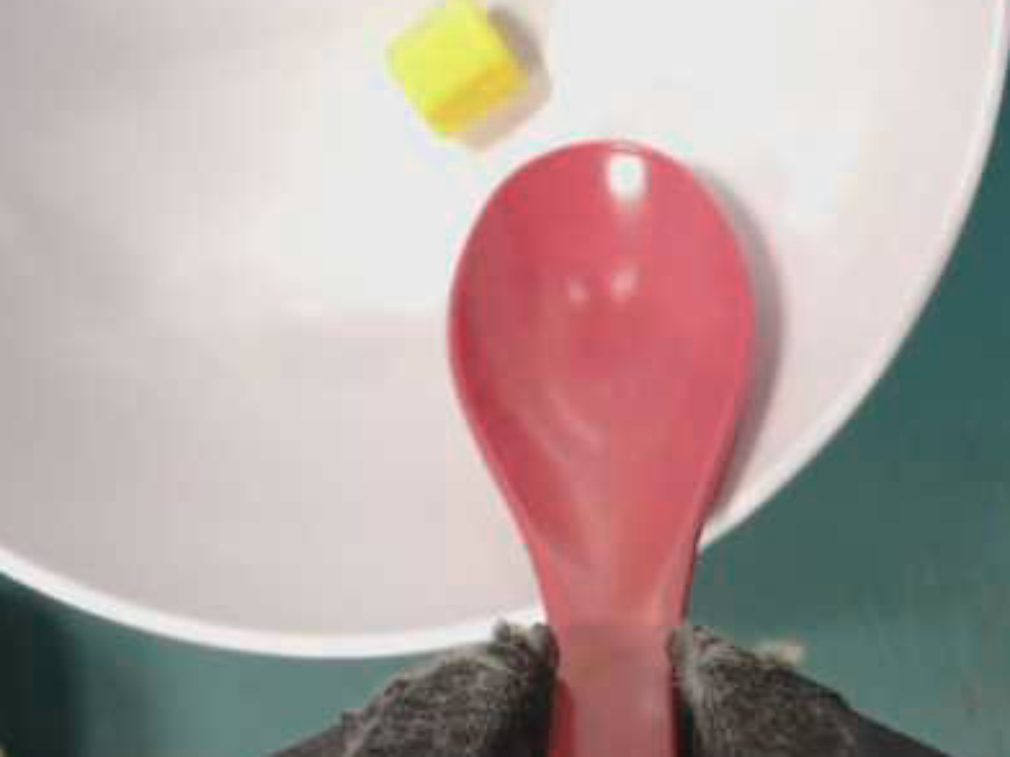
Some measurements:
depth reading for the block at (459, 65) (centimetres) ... 23.2
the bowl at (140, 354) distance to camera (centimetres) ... 23.1
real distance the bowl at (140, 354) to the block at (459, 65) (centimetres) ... 6.0
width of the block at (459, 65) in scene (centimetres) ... 1.5
